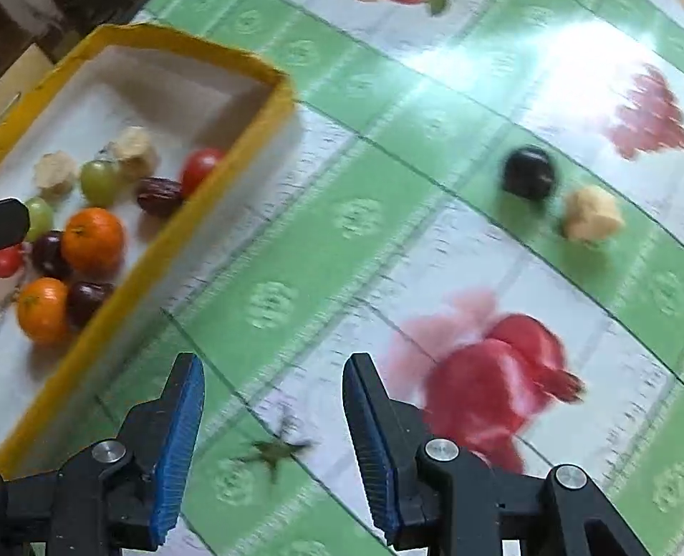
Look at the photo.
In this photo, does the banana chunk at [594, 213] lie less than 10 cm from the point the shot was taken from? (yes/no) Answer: no
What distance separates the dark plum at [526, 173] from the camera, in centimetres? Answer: 18.8 cm
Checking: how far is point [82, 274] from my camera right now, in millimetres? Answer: 217 mm
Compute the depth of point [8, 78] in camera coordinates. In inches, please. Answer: 45.5 in
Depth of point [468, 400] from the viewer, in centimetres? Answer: 17.4 cm
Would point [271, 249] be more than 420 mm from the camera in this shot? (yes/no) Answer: no
